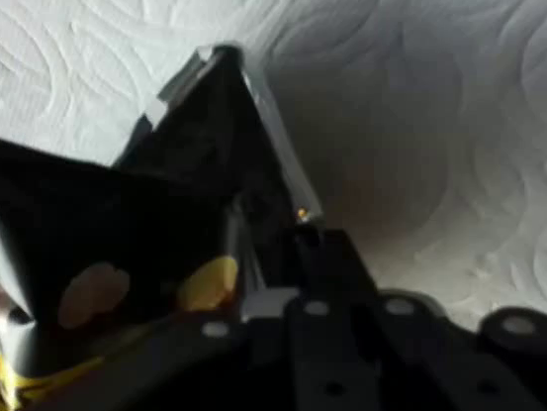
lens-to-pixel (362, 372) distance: 0.104 m
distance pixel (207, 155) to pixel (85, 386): 0.071 m
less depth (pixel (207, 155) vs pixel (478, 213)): pixel (207, 155)
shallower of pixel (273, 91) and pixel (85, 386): pixel (85, 386)
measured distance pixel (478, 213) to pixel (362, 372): 0.103 m
